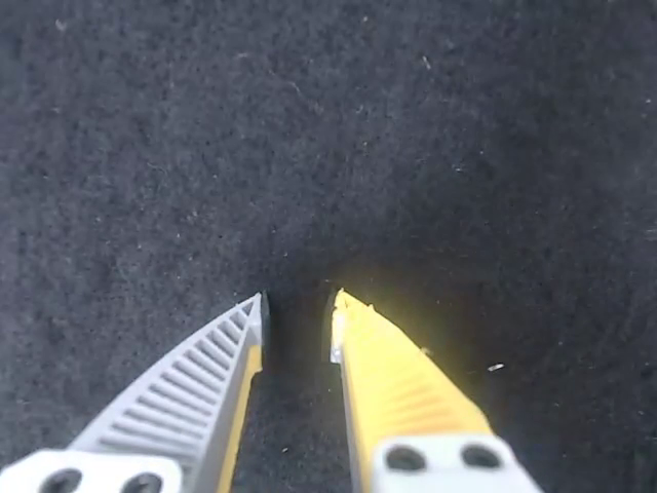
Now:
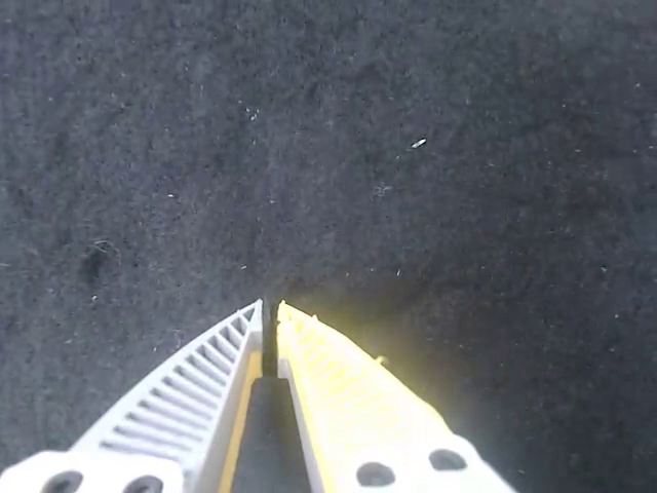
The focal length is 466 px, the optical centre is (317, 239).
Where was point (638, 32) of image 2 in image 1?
out of view
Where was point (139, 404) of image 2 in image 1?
on the gripper
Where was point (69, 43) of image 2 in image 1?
[133, 154]
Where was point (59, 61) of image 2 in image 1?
[117, 173]
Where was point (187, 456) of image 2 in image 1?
on the gripper
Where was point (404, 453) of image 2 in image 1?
on the gripper
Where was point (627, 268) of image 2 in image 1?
out of view
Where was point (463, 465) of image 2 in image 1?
on the gripper
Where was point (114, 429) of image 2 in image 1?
on the gripper
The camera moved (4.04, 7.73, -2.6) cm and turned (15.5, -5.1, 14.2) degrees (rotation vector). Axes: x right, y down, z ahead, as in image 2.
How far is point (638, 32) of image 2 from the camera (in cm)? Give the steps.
Same point in image 1: out of view, so can't triangulate
Depth by eye ≈ 13.8 cm
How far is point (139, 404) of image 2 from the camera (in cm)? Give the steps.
Same point in image 1: it moves with the camera, so can't triangulate
Depth by eye ≈ 8.5 cm
